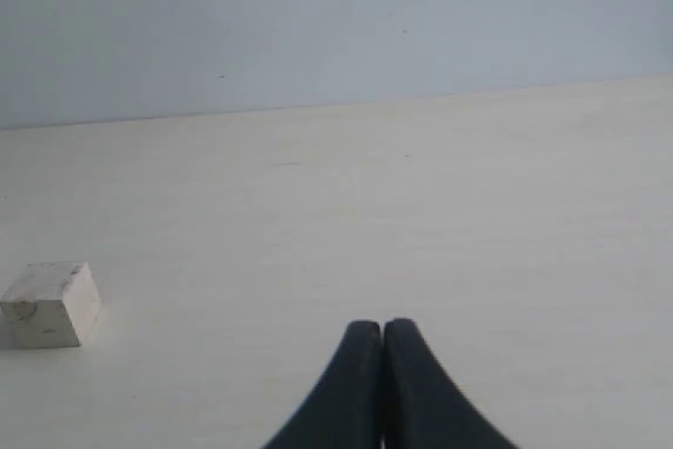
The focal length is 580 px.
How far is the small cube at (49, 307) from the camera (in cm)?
38.2
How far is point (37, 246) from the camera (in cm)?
46.8
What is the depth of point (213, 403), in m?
0.336
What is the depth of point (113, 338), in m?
0.381
